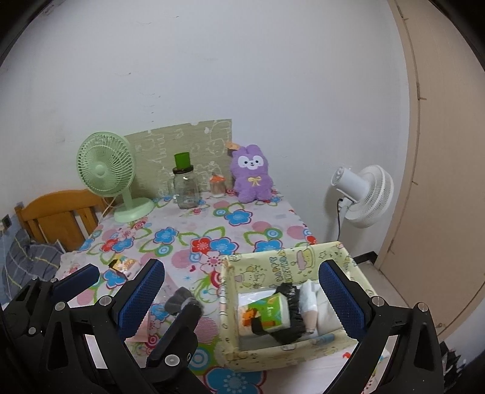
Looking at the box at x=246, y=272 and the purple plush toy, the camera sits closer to the box.
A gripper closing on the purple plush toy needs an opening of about 0.12 meters.
